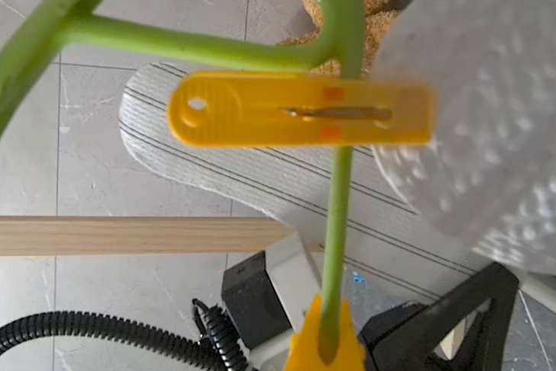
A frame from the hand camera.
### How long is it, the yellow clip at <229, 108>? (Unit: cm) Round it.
I make the yellow clip at <229, 108> about 5 cm.

